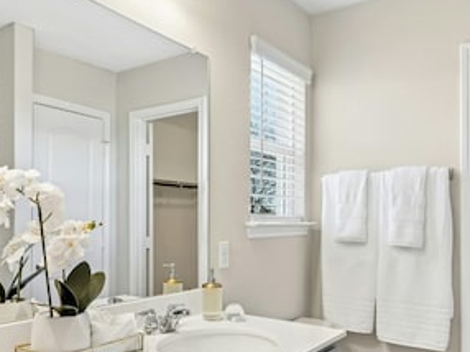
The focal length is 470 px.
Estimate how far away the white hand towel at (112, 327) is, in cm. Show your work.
Edges: (90, 329), (141, 329)
Physical size ~ 14.0 cm
Size in the image = 141 - 90 = 51 px
Distance = focal length * physical size / size in the image = 470 * 14.0 / 51 = 129.0 cm
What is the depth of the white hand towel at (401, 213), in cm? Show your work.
Edges: (405, 166), (402, 248)
Physical size ~ 39.1 cm
Size in the image = sqrt((405 - 402)**2 + (248 - 166)**2) = 82 px
Distance = focal length * physical size / size in the image = 470 * 39.1 / 82 = 224.1 cm
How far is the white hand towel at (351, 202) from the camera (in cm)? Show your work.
Edges: (352, 170), (351, 244)
Physical size ~ 38.1 cm
Size in the image = sqrt((352 - 351)**2 + (244 - 170)**2) = 74 px
Distance = focal length * physical size / size in the image = 470 * 38.1 / 74 = 242.0 cm
